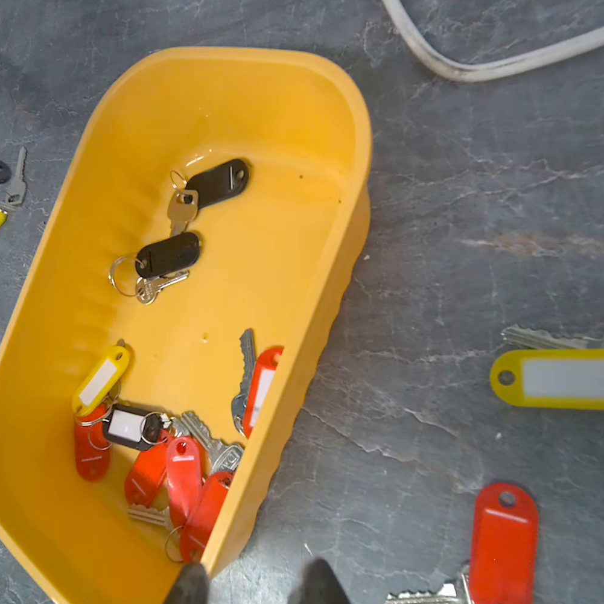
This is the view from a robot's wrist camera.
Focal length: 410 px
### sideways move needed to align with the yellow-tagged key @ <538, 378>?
Right by 11 centimeters.

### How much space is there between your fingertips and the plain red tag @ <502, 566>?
12 centimeters.

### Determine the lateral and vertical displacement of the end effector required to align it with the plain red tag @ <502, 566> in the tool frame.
Right by 10 centimeters and down by 6 centimeters.

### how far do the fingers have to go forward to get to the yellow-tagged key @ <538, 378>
8 centimeters.

